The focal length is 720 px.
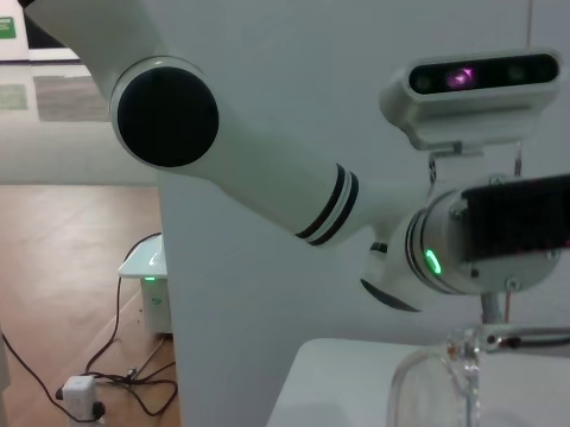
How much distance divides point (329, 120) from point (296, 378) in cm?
26.1

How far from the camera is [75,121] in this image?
4170mm

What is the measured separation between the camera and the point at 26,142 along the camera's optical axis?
12.563ft

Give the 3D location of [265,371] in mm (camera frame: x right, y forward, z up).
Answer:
(-23, 836, -185)

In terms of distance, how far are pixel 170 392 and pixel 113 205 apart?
142.4 centimetres

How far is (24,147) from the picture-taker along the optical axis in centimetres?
376.7

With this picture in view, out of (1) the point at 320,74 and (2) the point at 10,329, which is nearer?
(1) the point at 320,74

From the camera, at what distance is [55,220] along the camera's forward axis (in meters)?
2.973

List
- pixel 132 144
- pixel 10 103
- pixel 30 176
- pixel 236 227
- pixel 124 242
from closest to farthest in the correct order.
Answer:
pixel 132 144 < pixel 236 227 < pixel 124 242 < pixel 30 176 < pixel 10 103

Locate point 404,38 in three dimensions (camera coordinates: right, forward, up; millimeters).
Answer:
(114, 697, 168)

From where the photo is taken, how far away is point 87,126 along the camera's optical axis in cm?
414.1

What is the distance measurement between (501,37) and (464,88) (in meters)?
0.339

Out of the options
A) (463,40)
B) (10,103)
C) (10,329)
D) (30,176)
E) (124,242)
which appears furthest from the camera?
(10,103)

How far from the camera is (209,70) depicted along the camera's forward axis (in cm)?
73.5

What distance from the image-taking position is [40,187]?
3.341 m

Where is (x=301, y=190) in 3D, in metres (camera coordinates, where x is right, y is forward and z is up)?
(0.010, 0.447, 0.014)

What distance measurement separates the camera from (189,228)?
80.1 centimetres

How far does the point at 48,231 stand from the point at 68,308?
671 mm

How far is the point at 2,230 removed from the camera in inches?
112.80

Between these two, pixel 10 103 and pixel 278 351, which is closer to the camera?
pixel 278 351

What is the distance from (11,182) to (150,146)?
3.228m

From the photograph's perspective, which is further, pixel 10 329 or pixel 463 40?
pixel 10 329

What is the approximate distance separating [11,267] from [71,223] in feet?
1.390
